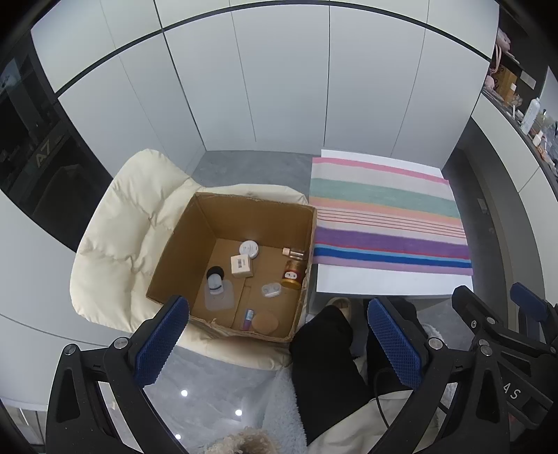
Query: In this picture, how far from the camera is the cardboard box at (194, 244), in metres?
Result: The depth is 0.534 metres.
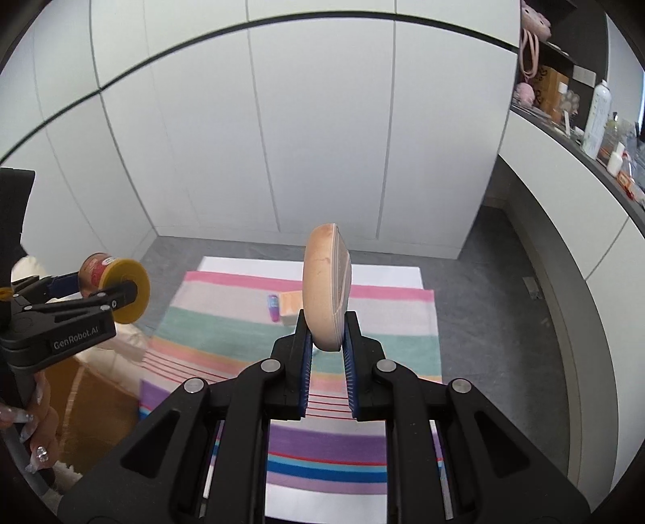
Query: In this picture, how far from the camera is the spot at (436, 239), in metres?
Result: The depth is 1.089 metres.
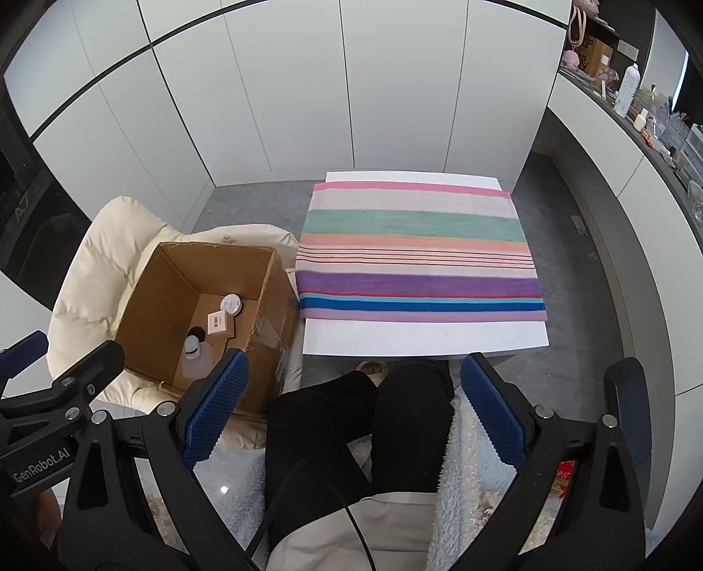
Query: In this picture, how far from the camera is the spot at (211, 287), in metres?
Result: The depth is 0.602 metres.
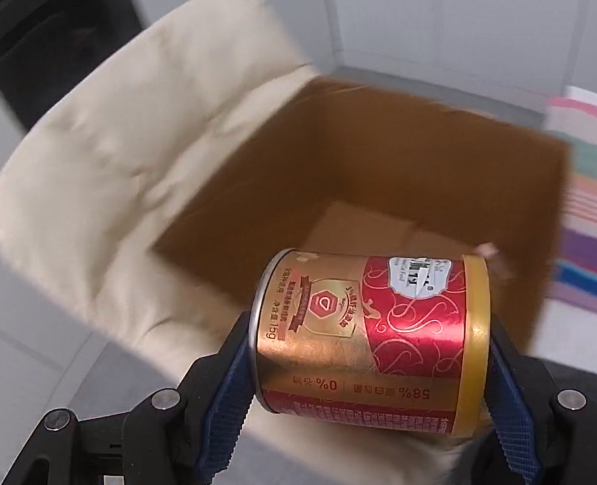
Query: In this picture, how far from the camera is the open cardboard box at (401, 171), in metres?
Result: The depth is 0.473 metres.
